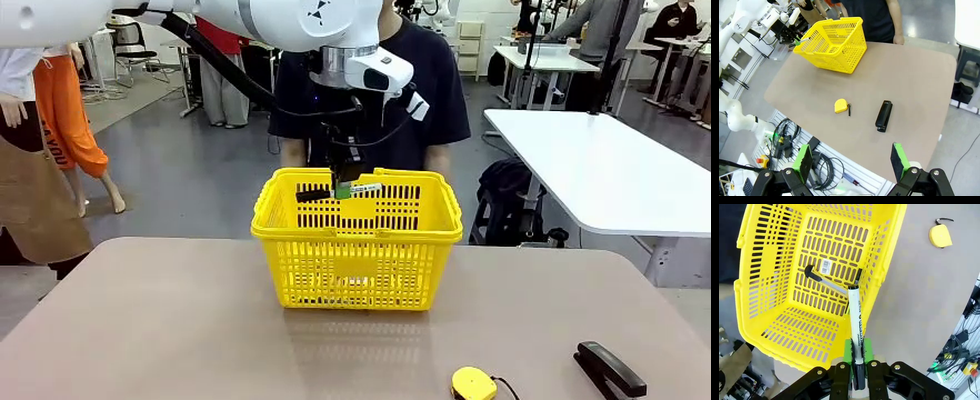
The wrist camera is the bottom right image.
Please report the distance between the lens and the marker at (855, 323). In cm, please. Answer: 13.0 centimetres
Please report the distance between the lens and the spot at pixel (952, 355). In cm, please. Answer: 56.3 centimetres
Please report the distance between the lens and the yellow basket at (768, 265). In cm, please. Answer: 29.1 centimetres
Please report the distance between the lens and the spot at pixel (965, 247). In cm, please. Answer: 30.8 centimetres
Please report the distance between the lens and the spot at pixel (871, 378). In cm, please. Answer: 8.7 centimetres
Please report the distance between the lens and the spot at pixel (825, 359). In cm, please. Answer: 29.8 centimetres
